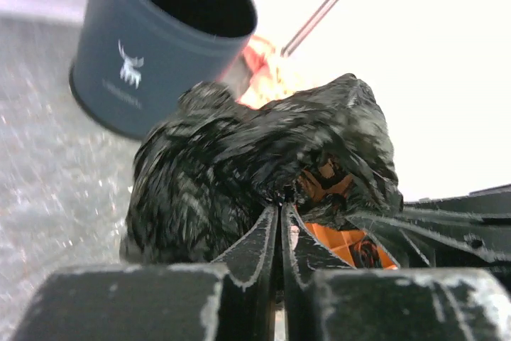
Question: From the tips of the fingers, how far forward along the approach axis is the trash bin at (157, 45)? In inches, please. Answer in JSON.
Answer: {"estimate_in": 11.5}

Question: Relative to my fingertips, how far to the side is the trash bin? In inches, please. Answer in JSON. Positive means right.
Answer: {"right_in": -6.1}

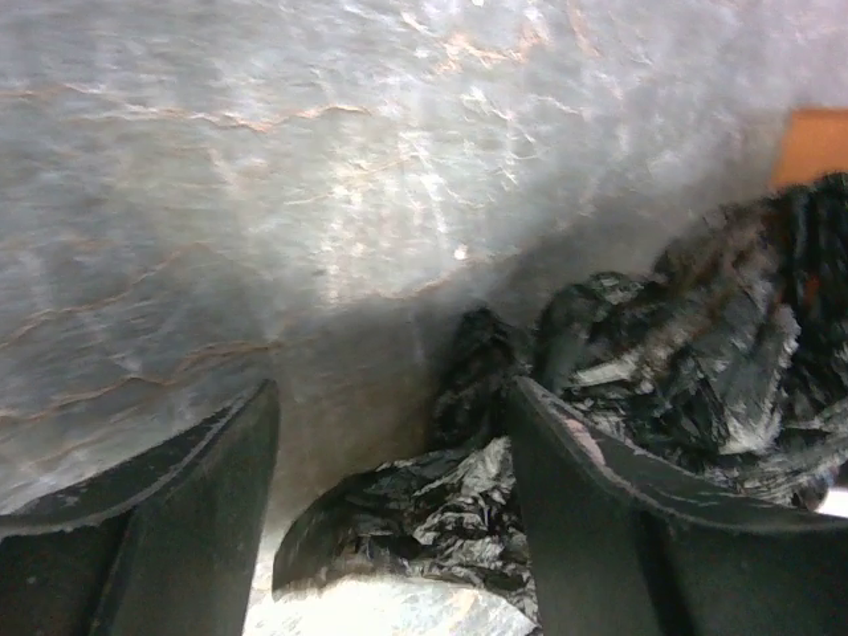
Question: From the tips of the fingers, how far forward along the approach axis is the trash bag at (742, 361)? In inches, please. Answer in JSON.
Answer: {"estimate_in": 0.6}

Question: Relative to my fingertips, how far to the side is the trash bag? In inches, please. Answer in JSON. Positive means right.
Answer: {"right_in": 4.1}

